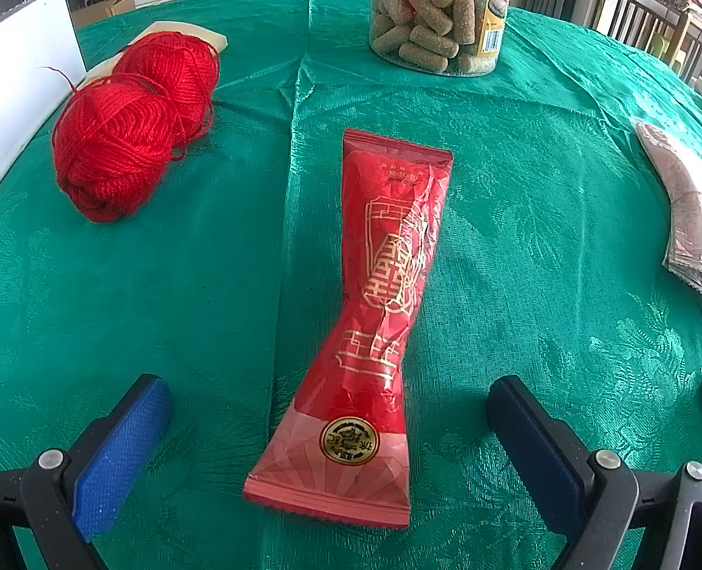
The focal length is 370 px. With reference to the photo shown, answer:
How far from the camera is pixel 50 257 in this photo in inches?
5.15

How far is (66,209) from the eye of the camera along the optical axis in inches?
5.80

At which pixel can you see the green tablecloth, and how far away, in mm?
[200,278], 130 mm

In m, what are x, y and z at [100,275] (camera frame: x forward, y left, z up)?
(0.128, 0.102, 0.003)

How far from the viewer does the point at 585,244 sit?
14.9cm

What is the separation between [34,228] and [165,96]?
0.323ft

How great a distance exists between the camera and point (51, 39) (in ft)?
0.57

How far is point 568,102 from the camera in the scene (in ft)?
0.75

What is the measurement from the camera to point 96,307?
11.9 centimetres

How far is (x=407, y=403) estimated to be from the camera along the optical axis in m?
0.11

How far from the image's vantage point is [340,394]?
84 millimetres

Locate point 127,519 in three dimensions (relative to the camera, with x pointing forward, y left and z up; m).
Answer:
(0.081, 0.065, -0.072)

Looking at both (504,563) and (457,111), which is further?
(457,111)

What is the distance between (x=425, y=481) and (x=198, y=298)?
9.6 cm

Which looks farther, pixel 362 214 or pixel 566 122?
pixel 566 122

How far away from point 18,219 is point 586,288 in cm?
28.5

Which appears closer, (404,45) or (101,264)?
(101,264)

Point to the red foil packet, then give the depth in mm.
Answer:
[376,314], 94 mm

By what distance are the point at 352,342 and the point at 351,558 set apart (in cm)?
6.2
